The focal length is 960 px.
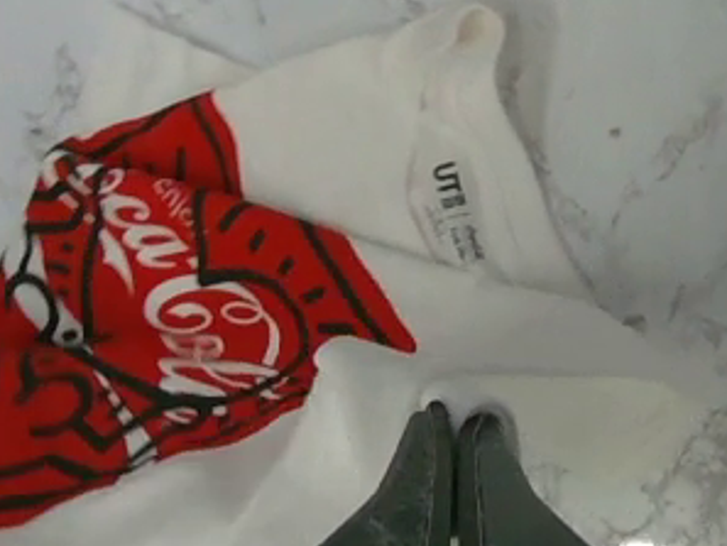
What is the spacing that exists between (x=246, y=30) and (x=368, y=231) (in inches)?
5.48

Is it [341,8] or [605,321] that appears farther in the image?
[341,8]

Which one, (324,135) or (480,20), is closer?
(480,20)

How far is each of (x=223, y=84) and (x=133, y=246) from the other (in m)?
0.100

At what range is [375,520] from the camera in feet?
0.323

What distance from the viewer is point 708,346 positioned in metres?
0.368

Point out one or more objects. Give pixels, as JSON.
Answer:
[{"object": "cloth", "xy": [255, 517]}]

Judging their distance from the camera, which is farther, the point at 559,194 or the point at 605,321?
the point at 559,194

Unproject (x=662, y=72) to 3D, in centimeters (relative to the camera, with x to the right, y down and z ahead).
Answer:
(12.4, -8.3, 38.8)

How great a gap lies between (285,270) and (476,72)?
13.3cm

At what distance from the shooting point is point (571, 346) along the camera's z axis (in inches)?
15.30

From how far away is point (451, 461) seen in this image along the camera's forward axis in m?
0.119

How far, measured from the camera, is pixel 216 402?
49.2cm

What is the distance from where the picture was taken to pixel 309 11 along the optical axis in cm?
49.9

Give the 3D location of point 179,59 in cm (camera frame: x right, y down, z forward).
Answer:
(-10.1, -11.8, 54.9)

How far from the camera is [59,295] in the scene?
1.843 feet

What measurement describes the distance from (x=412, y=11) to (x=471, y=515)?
394mm

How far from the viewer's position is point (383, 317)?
0.441 meters
